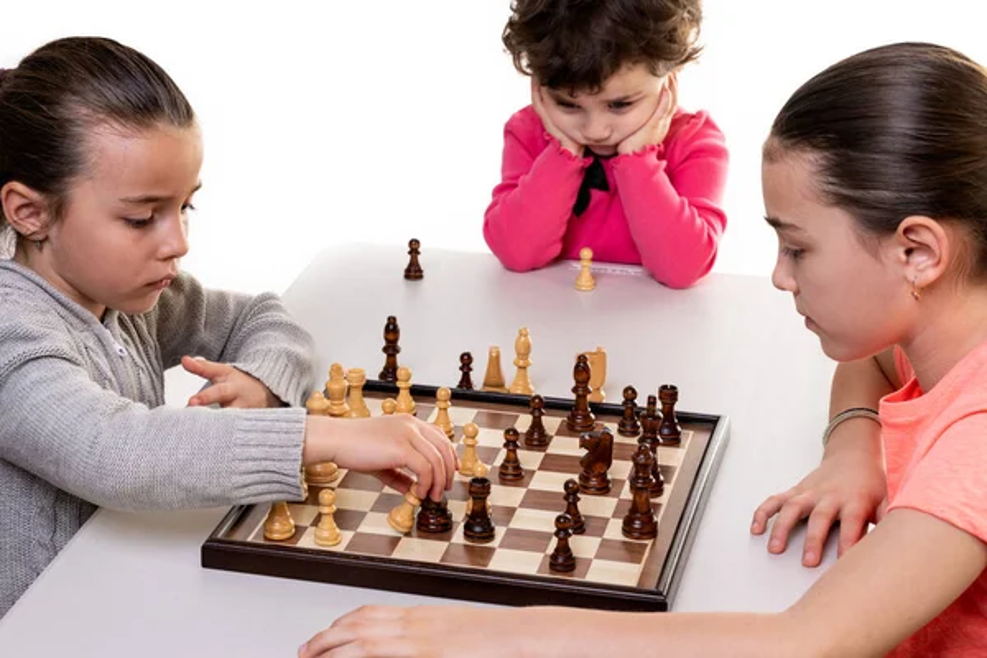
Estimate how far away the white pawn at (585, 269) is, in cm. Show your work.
Endpoints: (585, 247), (585, 291)
Actual size ~ 4.4 cm
Apparent size = 291 - 247 = 44 px
Focal length ~ 2210 px
Distance from the camera = focal length * actual size / apparent size = 2210 * 4.4 / 44 = 221.0 cm
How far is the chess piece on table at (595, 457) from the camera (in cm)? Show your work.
Endpoints: (597, 429), (595, 494)
Actual size ~ 5.3 cm
Apparent size = sqrt((597 - 595)**2 + (494 - 429)**2) = 65 px
Distance from the camera = focal length * actual size / apparent size = 2210 * 5.3 / 65 = 180.2 cm
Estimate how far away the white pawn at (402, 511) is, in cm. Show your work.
Endpoints: (419, 499), (393, 529)
Actual size ~ 3.1 cm
Apparent size = sqrt((419 - 393)**2 + (529 - 499)**2) = 40 px
Distance from the camera = focal length * actual size / apparent size = 2210 * 3.1 / 40 = 171.3 cm
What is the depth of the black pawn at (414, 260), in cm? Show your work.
Endpoints: (413, 238), (413, 281)
Actual size ~ 4.4 cm
Apparent size = 281 - 238 = 43 px
Distance from the camera = focal length * actual size / apparent size = 2210 * 4.4 / 43 = 226.1 cm
